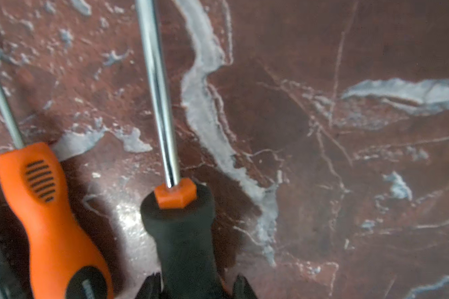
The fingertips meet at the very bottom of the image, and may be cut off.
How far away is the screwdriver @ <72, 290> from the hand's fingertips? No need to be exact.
Around 5 cm.
